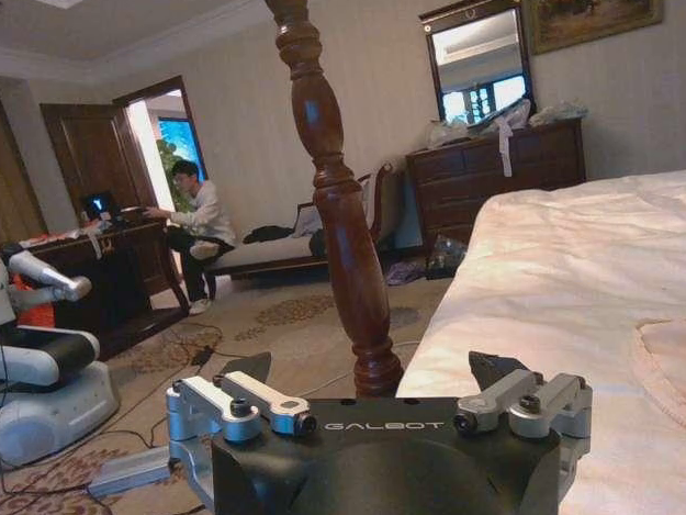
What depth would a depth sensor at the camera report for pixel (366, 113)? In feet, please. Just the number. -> 12.2
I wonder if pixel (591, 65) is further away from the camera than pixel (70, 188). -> No
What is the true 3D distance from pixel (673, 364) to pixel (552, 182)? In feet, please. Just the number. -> 9.4
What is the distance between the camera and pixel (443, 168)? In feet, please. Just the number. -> 10.3
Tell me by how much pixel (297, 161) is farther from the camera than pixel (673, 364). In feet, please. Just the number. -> 12.0
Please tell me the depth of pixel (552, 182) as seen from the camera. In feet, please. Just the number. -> 9.6
